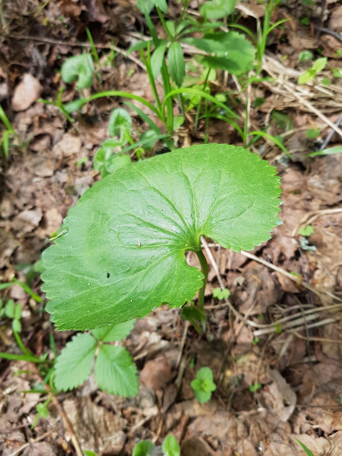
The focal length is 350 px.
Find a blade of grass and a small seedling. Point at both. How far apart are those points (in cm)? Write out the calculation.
Blade of grass: pixel (200, 94), depth ~ 22.9 cm
Small seedling: pixel (105, 363), depth ~ 22.6 cm
Difference across the image ~ 18.8 cm
Depth difference = 22.9 - 22.6 = 0.3 cm
Distance = sqrt(difference across the image**2 + depth difference**2) = sqrt(18.8**2 + 0.3**2) = 18.8 cm
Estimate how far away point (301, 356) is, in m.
0.225
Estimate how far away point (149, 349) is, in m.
0.252
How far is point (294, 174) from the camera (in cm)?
27.2
